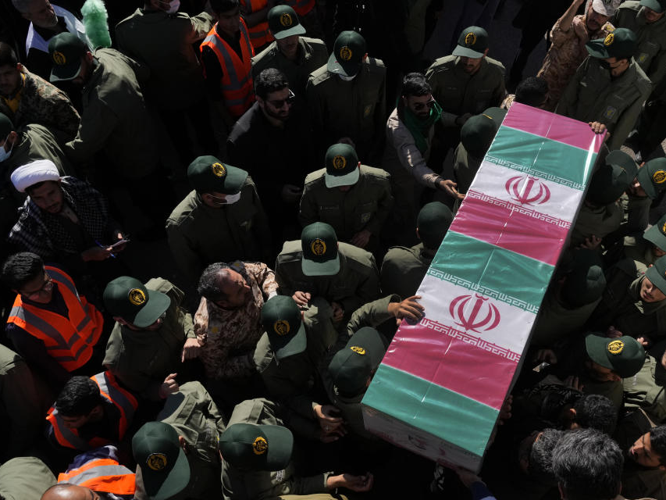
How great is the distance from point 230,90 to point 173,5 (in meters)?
0.93

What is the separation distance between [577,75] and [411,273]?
289cm

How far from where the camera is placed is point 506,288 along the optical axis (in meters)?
3.34

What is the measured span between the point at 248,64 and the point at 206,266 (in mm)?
2191

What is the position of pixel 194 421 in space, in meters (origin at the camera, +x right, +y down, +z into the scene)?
(-0.91, 1.13, 3.41)

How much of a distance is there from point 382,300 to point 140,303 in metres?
1.70

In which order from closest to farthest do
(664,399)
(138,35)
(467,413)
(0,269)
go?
(467,413), (664,399), (0,269), (138,35)

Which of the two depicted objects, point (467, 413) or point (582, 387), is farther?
point (582, 387)

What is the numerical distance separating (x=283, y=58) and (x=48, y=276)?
9.66 feet

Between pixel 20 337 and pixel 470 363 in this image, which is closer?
pixel 470 363

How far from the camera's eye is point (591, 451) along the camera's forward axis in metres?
2.85

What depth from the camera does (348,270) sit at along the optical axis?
405 centimetres

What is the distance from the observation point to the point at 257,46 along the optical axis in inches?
237

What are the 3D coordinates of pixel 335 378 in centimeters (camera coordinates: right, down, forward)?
(2, 81, 324)

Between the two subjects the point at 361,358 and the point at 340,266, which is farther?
the point at 340,266

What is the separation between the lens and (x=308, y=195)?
4459mm

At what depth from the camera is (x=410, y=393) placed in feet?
9.96

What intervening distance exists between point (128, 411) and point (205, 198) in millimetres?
1660

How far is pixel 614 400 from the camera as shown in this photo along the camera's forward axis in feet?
11.8

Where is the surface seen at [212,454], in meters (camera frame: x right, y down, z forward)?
(-0.79, 1.34, 3.41)

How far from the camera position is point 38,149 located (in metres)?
4.38

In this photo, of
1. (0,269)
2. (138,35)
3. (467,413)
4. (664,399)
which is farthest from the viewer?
(138,35)

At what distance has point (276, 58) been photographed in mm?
5148
